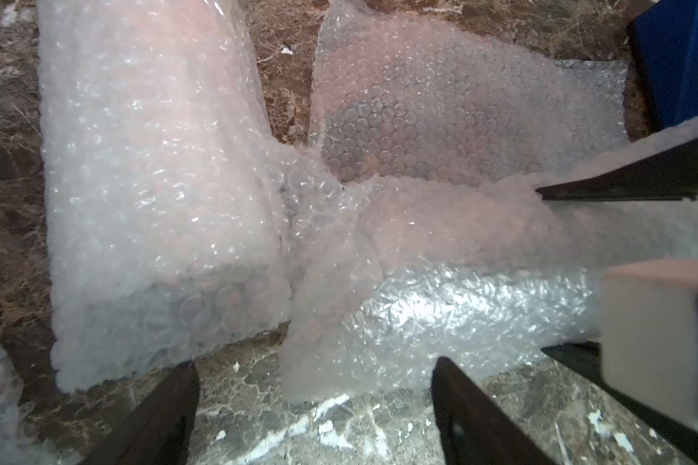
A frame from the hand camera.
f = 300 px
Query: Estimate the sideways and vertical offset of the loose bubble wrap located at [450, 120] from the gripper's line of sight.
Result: Right 107 mm / up 36 mm.
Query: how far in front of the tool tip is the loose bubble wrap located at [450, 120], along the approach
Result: 175 mm.
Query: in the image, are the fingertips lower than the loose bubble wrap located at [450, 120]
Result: Yes.
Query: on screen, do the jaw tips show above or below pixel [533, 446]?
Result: Above.
